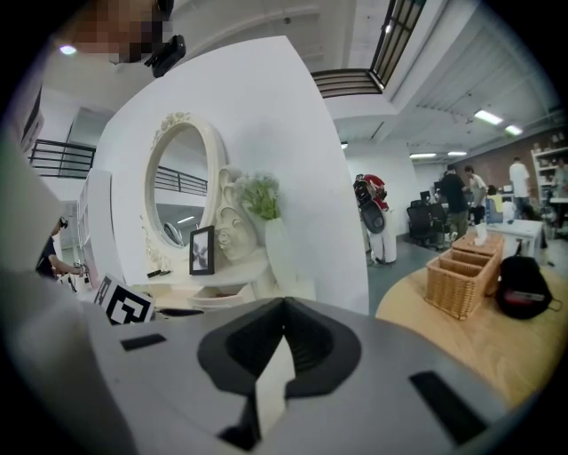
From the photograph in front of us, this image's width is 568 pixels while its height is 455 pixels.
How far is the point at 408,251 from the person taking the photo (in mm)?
2138

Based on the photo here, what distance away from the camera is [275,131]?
402mm

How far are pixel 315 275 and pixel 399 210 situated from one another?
3.317 metres

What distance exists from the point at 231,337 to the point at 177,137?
855 millimetres

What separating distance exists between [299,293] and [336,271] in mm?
143

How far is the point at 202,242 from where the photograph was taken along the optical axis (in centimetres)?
39.9

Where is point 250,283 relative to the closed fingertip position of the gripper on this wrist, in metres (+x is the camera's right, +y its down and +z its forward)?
(-0.074, 0.074, 0.190)

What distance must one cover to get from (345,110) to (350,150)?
1.135 metres

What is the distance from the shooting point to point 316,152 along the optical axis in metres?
0.390

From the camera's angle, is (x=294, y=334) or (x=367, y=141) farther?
(x=367, y=141)

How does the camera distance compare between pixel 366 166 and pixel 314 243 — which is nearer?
pixel 314 243

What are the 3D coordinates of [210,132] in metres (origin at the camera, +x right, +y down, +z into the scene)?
(-0.278, -0.361, 0.400)

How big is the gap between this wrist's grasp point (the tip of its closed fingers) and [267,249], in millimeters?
278

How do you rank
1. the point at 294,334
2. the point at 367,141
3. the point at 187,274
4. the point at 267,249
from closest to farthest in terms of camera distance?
1. the point at 294,334
2. the point at 267,249
3. the point at 187,274
4. the point at 367,141

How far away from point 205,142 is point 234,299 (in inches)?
20.63

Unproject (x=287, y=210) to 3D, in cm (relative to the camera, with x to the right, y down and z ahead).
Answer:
(0.6, -6.0, 41.8)

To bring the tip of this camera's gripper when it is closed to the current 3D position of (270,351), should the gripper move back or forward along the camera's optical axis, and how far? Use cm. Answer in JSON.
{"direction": "back", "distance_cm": 2.5}

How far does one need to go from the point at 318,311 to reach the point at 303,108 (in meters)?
0.569

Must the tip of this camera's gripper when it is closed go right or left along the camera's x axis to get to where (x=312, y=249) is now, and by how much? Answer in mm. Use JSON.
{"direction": "right", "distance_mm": 94}

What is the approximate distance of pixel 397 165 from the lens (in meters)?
2.430

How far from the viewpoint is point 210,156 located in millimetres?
400

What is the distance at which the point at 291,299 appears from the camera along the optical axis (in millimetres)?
98

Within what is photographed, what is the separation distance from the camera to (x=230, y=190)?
1.345 ft

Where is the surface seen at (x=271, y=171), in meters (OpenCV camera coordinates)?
(-0.046, -0.191, 0.417)

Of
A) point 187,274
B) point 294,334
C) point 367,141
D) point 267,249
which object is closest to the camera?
point 294,334

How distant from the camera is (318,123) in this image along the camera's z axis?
0.378 metres
